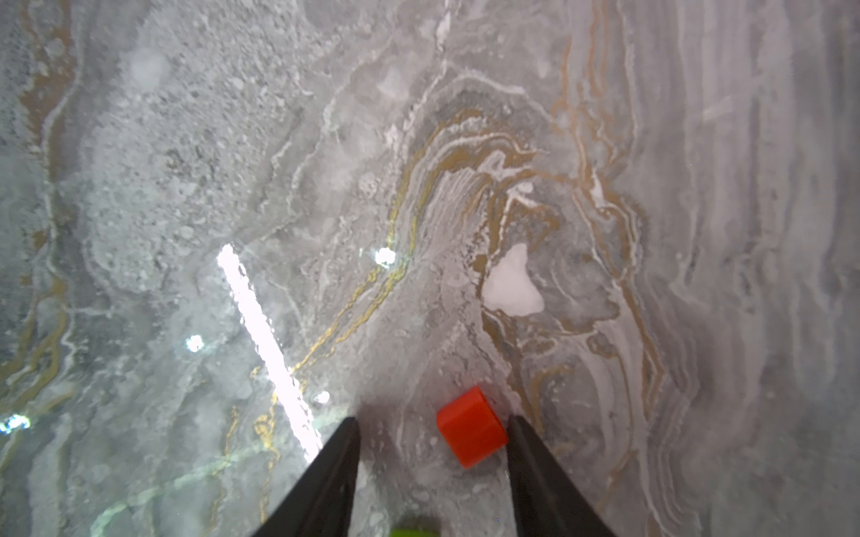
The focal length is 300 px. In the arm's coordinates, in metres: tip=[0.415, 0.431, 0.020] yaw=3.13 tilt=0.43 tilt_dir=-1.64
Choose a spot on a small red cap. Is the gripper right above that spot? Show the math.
Small red cap: pixel (467, 420)
Spot straight below the gripper: (432, 430)
Offset right in the image ≈ 0.010 m
Offset up in the image ≈ 0.007 m
Image right, in the arm's axes = (cos(yaw), sin(yaw)) = (cos(3.13), sin(3.13)) = (-1.000, 0.012)
Image up, in the arm's axes = (-sin(yaw), cos(yaw)) = (-0.012, -1.000)
Move = offset right * image right + offset up * image up = 0.010 * (-1.000, 0.012) + 0.007 * (-0.012, -1.000) = (-0.010, -0.007) m
Goal = tip + move = (0.415, 0.431) + (-0.010, -0.007) = (0.405, 0.424) m
Length of the move = sqrt((-0.010)^2 + (-0.007)^2) = 0.012 m
Lined up (within 0.02 m)? 0.012 < 0.02, so yes
